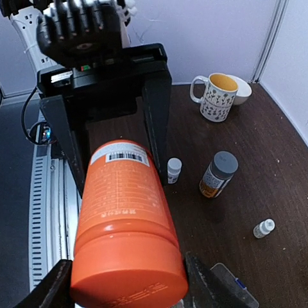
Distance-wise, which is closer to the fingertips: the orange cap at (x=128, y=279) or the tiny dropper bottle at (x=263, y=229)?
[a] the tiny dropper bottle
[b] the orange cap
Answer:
[b] the orange cap
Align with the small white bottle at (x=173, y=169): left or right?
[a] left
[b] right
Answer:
[b] right
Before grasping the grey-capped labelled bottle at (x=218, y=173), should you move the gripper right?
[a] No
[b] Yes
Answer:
[b] Yes
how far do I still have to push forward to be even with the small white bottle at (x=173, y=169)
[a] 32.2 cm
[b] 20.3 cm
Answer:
[a] 32.2 cm
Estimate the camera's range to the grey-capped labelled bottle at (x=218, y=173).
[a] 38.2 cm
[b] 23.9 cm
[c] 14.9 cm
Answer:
[a] 38.2 cm
